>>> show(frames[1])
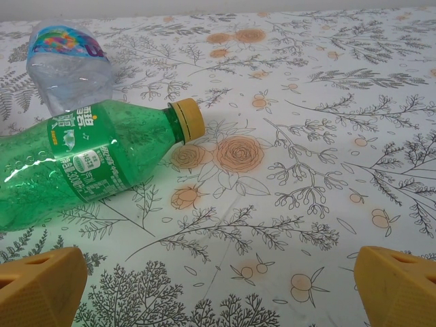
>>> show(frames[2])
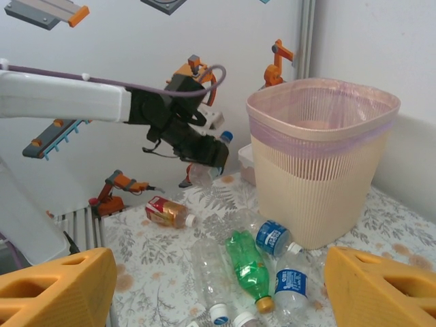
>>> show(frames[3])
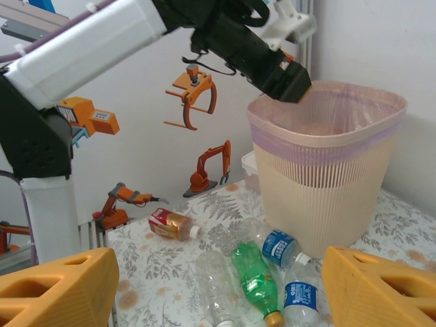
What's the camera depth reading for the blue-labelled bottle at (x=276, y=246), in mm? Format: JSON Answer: {"result_mm": 534}
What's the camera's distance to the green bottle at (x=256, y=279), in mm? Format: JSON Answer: {"result_mm": 484}
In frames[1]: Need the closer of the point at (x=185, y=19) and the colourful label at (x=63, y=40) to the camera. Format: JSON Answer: {"result": "colourful label at (x=63, y=40)"}
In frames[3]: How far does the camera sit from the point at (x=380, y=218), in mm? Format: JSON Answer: {"result_mm": 636}
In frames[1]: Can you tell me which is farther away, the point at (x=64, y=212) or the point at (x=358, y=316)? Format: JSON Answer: {"result": "point at (x=64, y=212)"}
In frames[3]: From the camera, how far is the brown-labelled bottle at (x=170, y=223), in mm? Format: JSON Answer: {"result_mm": 643}
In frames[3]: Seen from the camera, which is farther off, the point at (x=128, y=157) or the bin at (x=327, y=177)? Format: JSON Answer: {"result": "point at (x=128, y=157)"}
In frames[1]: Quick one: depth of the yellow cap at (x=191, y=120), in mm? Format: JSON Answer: {"result_mm": 187}
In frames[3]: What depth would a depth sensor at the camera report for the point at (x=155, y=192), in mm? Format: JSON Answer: {"result_mm": 829}
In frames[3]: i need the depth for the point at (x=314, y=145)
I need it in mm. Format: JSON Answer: {"result_mm": 403}
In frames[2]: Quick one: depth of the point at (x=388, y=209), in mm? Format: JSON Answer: {"result_mm": 665}
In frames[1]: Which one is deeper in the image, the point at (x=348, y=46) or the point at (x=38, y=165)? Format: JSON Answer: {"result": "point at (x=348, y=46)"}
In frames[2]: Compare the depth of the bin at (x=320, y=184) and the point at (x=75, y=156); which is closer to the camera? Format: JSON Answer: {"result": "bin at (x=320, y=184)"}
